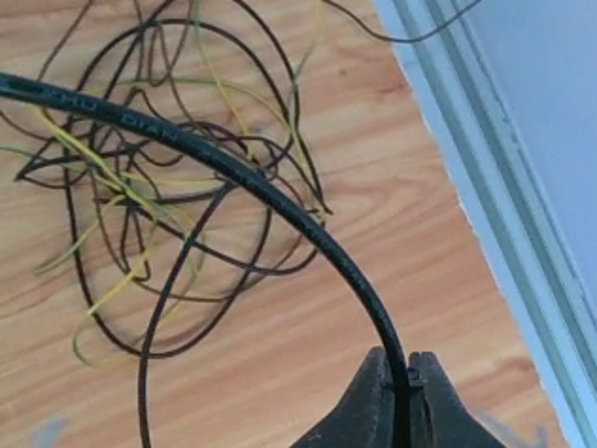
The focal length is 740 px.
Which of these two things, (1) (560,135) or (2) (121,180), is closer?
(2) (121,180)

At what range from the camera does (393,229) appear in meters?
0.383

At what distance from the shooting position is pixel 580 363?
389 millimetres

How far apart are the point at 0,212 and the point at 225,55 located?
0.132 metres

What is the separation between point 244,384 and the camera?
0.348 meters

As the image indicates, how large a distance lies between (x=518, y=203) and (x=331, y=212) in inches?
4.46

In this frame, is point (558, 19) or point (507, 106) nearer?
point (558, 19)

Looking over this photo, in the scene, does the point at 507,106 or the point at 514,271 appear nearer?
the point at 514,271

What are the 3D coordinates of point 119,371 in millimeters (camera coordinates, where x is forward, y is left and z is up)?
(339, 79, -66)

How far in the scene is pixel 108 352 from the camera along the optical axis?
1.118ft

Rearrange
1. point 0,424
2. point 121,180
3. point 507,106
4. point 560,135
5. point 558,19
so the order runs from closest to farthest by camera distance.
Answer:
point 0,424, point 121,180, point 558,19, point 560,135, point 507,106

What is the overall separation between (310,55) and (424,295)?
0.463ft

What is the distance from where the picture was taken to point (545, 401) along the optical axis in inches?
14.70

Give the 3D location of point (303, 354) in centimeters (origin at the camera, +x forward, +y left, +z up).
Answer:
(35.7, -0.3, -6.3)

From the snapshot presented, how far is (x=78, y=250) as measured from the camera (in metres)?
0.350

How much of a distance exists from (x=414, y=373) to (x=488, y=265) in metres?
0.274

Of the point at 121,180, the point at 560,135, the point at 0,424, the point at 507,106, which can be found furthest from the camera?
the point at 507,106

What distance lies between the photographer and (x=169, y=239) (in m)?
0.360

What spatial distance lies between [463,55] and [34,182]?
247mm

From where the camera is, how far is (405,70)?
41.2cm

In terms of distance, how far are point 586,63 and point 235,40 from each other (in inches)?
7.27

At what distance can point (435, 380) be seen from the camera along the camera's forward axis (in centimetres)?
12.1

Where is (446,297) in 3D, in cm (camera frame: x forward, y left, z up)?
(37.9, -7.8, -3.9)
